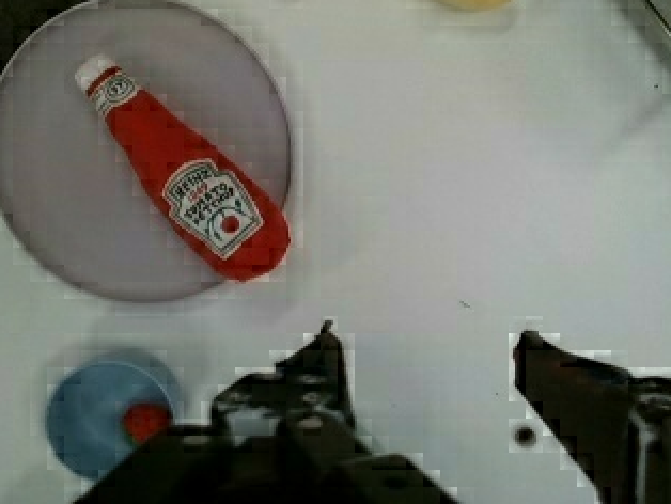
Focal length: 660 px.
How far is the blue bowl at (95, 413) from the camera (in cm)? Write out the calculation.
Real size ≈ 10.6 cm
Edge pixels: (55, 450), (163, 364)
Size in the image = sqrt((163 - 55)^2 + (450 - 364)^2) = 138 px
Distance = focal length * real size / size in the image = 660 * 10.6 / 138 = 50.7 cm
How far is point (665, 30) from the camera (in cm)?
55.2
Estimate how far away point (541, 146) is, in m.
0.56
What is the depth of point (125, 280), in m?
0.55
